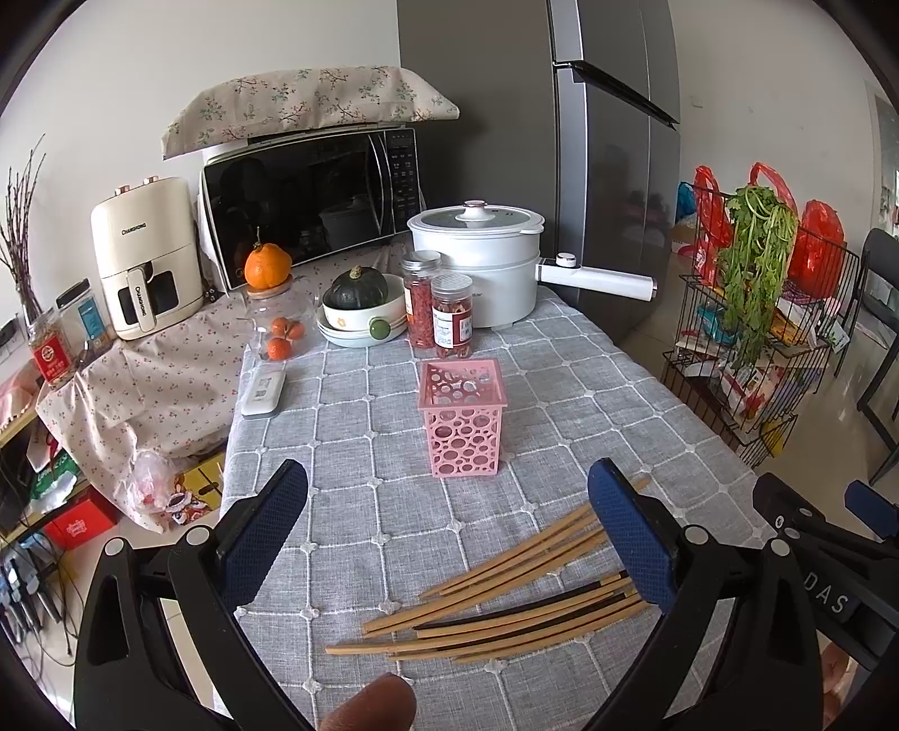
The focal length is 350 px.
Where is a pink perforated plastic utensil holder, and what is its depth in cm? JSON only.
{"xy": [457, 409], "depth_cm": 28.5}
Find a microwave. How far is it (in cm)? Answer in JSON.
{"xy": [316, 194], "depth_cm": 55.3}
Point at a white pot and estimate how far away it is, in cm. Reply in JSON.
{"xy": [491, 244], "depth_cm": 47.3}
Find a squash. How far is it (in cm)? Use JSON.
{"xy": [360, 288], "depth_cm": 52.4}
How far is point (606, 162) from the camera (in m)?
0.579
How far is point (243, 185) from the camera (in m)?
0.450
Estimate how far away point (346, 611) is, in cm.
22.1
